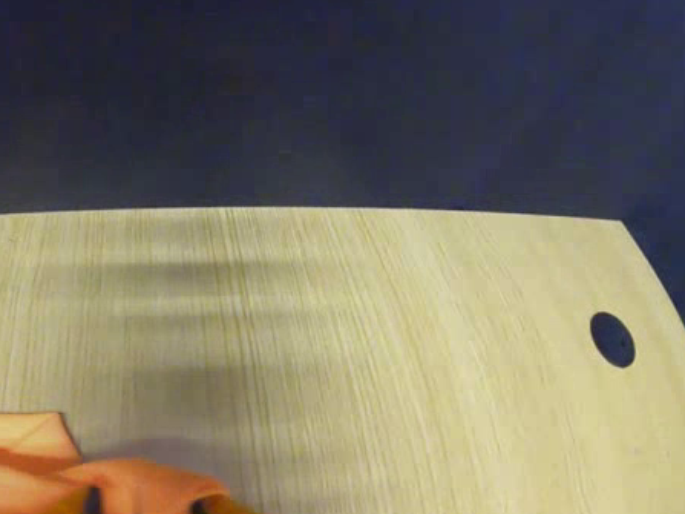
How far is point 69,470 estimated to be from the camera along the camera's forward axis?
17.7cm

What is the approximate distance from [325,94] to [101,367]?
209 mm

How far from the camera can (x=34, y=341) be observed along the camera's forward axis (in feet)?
0.735

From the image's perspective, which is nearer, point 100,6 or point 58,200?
point 100,6

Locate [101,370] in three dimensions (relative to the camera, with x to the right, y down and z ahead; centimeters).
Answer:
(-12.2, 6.8, 22.6)

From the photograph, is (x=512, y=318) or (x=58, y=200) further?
(x=512, y=318)

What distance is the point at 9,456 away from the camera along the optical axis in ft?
0.562

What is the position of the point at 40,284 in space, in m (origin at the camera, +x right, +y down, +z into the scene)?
(-0.177, 0.017, 0.251)

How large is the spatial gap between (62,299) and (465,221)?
0.308 meters

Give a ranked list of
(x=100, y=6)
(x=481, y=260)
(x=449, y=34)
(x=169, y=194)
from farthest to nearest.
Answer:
(x=481, y=260), (x=169, y=194), (x=449, y=34), (x=100, y=6)

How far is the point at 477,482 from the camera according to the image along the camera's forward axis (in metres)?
0.238

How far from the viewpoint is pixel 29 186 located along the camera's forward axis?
10.52 inches

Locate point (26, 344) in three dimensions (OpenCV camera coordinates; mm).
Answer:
(-167, 54, 221)

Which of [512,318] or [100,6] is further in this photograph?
[512,318]

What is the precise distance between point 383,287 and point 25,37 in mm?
265

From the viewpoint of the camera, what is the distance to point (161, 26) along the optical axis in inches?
7.87

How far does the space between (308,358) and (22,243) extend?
202 mm

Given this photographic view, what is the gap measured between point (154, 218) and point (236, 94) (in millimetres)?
121

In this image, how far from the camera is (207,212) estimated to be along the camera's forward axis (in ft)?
1.091

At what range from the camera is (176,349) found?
25.0 centimetres

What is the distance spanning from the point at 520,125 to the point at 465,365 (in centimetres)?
17.8

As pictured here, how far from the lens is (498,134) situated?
0.319 metres

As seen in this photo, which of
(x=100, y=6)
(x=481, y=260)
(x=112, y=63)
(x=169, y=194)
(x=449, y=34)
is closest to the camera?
(x=100, y=6)
